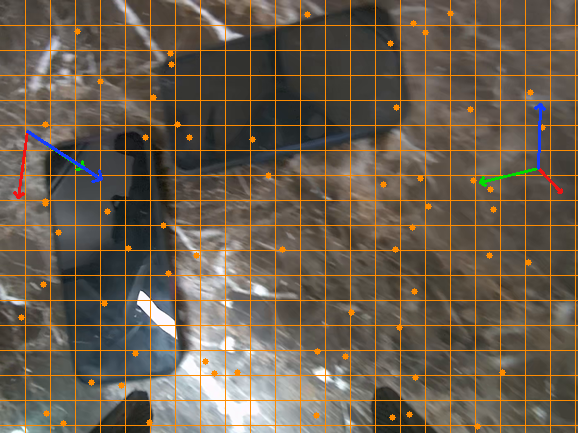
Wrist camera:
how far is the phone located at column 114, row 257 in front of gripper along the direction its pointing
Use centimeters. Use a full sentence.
For the fingertips to be even with the phone located at column 114, row 257, the arm must advance 9.7 cm.

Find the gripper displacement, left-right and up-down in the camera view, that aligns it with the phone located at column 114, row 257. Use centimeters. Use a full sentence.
To center the phone located at column 114, row 257 on the tool axis, the gripper moves 9.4 cm left and 0.0 cm up.

